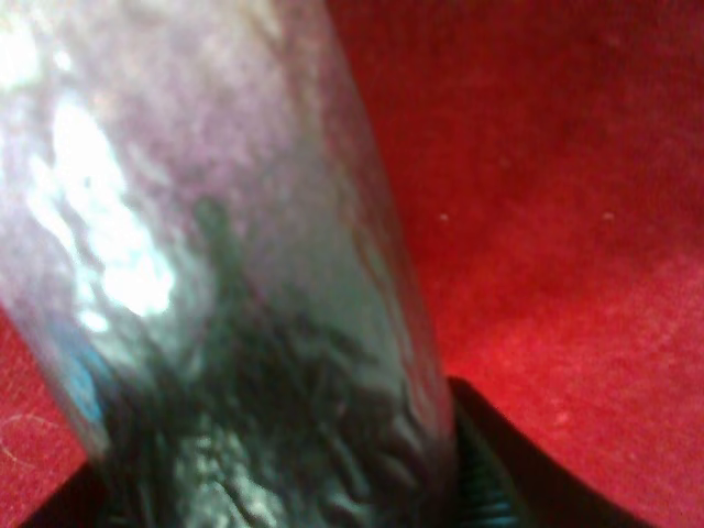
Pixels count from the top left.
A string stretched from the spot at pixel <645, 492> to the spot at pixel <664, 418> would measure 0.035 m.
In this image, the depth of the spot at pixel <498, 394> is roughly 0.168 m.
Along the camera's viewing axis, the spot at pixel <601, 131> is 0.128 m out.
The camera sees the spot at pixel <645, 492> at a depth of 0.210 m.
